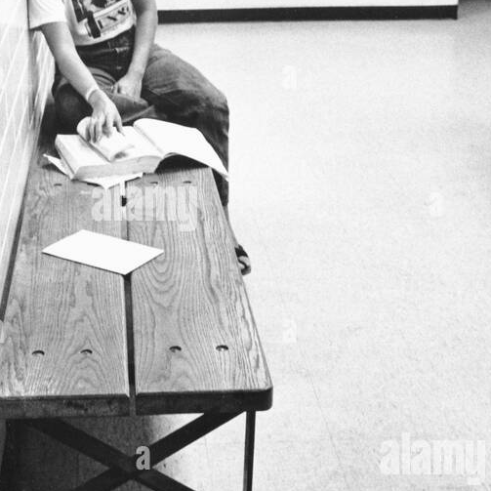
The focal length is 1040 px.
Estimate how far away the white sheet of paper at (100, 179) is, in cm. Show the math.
Opposite edges: (43, 160), (141, 179)
Real size ≈ 26.9 cm
Size in pixels = √((141 - 43)² + (179 - 160)²) = 100 px
Distance = focal length · real size / size in pixels = 1040 · 26.9 / 100 = 279.8 cm
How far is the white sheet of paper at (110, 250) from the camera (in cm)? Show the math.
Opposite edges: (42, 253), (162, 251)
Real size ≈ 27.7 cm
Size in pixels = √((162 - 42)² + (253 - 251)²) = 120 px
Distance = focal length · real size / size in pixels = 1040 · 27.7 / 120 = 240.1 cm
